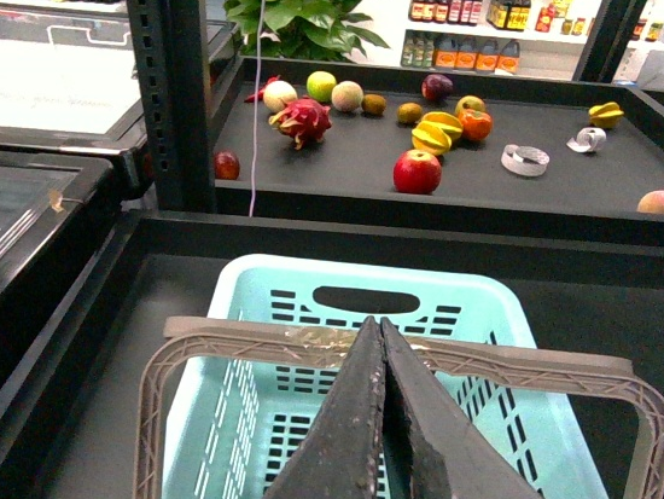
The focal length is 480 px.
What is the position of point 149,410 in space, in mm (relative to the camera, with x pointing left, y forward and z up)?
(98, 258, -86)

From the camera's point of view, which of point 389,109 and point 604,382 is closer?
point 604,382

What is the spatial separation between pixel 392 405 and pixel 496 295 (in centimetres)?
41.5

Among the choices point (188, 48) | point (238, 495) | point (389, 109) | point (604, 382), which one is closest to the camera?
point (604, 382)

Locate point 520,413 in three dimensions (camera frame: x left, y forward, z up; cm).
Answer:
(-15.3, 39.2, -13.3)

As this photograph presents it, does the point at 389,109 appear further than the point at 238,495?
Yes

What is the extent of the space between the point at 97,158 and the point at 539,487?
0.68 meters

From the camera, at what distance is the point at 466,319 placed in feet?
1.61

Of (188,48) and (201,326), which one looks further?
(188,48)

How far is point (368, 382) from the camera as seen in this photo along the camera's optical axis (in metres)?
0.08

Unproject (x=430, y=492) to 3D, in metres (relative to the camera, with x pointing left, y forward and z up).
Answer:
(-0.013, 0.066, -0.033)

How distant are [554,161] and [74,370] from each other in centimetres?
109.0

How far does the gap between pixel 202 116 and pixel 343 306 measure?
1.258 ft

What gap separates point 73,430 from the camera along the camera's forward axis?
1.686 feet

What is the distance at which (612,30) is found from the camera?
5.216 ft

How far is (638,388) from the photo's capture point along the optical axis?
0.26m

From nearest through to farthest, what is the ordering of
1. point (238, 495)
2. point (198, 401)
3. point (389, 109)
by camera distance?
point (198, 401)
point (238, 495)
point (389, 109)

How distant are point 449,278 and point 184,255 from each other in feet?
1.49

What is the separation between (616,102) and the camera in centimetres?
142.5

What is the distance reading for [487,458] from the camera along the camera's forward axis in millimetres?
64

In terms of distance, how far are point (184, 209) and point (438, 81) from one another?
89.0 cm

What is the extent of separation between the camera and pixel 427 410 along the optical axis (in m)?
0.07

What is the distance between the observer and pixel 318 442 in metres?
0.07
